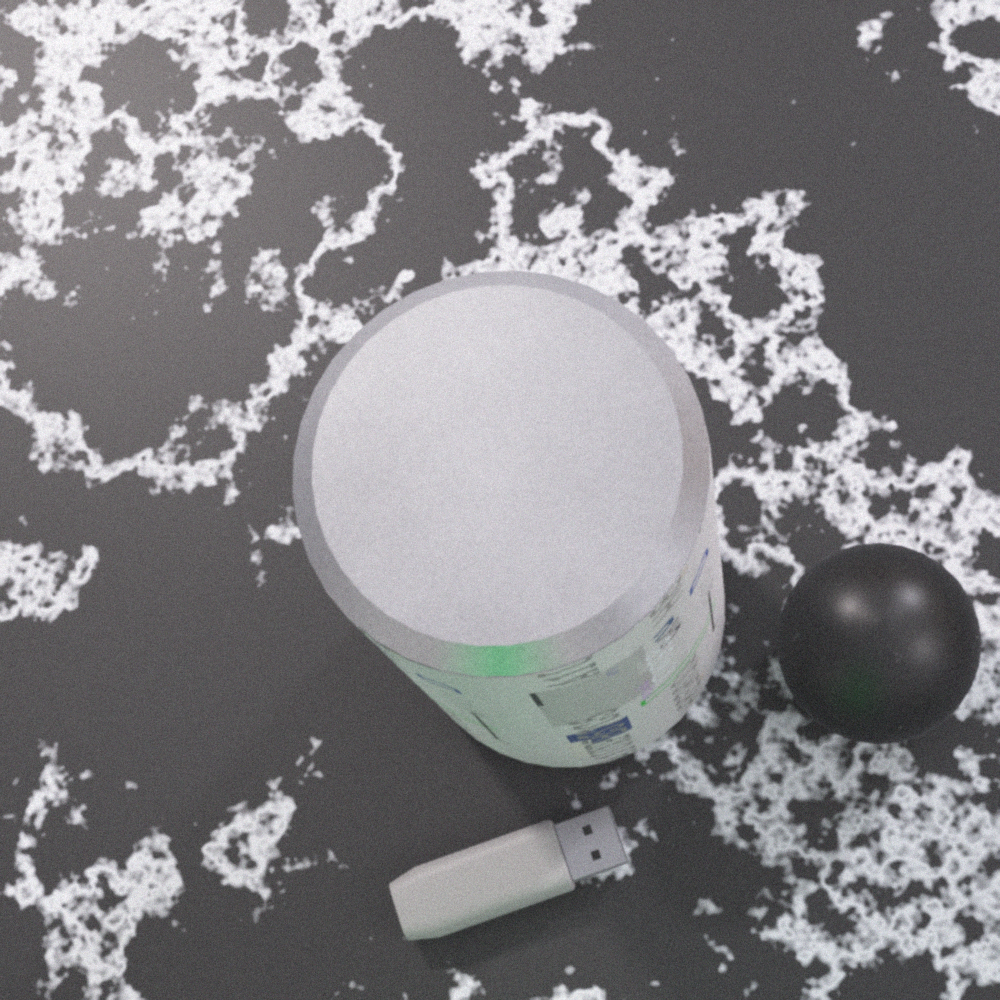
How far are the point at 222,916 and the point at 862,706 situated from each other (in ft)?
0.464

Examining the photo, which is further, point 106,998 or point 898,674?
point 106,998

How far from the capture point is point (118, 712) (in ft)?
1.423

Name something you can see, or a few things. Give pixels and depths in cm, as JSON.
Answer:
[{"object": "USB stick", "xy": [505, 874], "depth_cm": 40.5}, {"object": "ball", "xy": [879, 643], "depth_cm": 37.7}]

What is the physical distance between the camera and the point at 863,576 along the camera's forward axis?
38.3cm

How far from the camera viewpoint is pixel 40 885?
427 mm

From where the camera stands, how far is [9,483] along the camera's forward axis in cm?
45.1

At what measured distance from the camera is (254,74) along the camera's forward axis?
0.468 meters

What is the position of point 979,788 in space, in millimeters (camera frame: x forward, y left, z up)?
(407, -97, -59)

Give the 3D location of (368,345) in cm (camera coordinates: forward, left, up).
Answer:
(31.7, 2.1, 2.4)

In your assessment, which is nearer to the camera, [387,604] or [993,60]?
[387,604]

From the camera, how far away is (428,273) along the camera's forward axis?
0.450 metres

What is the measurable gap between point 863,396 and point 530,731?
0.388 ft

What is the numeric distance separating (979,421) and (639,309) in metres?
0.077

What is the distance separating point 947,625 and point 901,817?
0.049 meters

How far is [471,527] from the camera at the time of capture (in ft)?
1.008

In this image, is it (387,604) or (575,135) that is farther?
(575,135)

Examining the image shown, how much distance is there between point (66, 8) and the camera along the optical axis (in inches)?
18.87
